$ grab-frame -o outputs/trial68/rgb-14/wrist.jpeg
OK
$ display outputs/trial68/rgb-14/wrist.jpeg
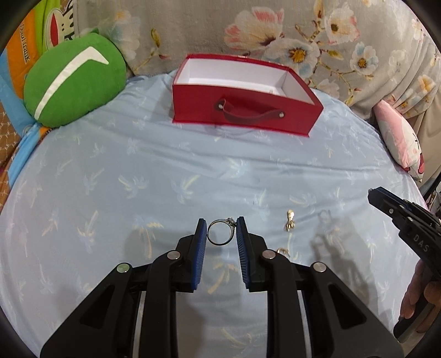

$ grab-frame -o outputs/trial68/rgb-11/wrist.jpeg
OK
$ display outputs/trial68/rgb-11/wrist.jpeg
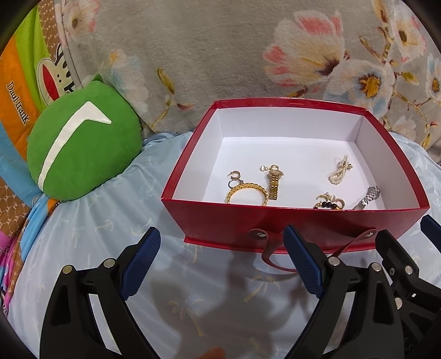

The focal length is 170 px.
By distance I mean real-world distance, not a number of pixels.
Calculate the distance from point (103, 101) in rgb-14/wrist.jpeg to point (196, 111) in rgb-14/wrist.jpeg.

317 mm

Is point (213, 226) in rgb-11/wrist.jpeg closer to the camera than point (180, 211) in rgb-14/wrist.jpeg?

yep

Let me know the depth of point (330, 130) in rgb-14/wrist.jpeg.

428 mm

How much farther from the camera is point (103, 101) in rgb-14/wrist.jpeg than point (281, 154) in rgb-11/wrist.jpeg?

71 mm

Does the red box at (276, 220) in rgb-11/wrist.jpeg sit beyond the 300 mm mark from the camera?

nope

